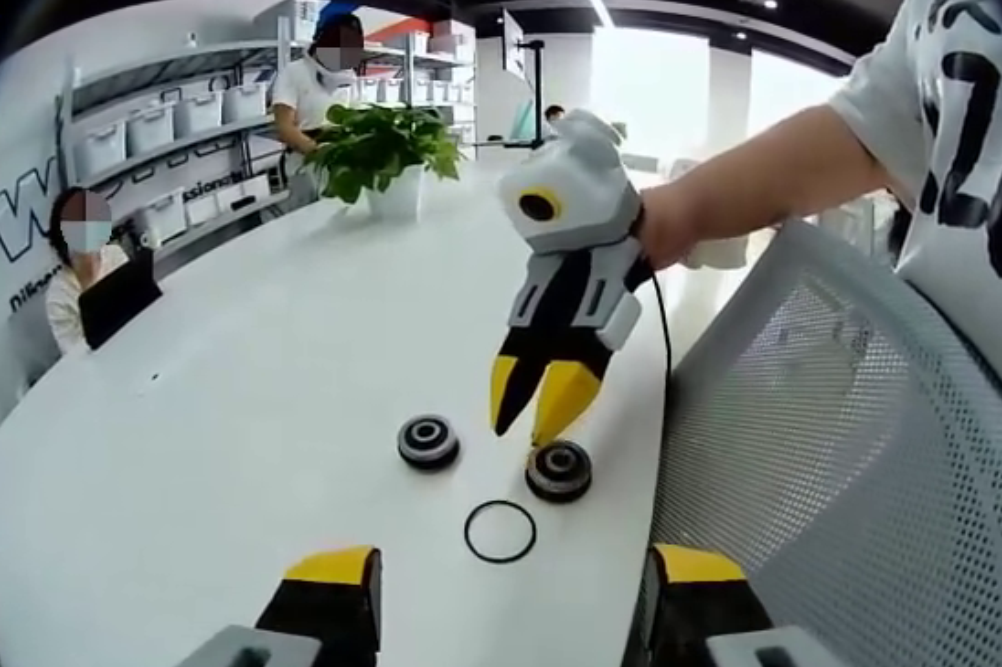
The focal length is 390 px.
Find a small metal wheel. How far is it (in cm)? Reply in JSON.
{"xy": [558, 474], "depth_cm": 23.8}
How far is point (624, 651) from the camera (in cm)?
16.4
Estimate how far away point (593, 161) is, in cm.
19.6
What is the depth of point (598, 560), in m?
0.208
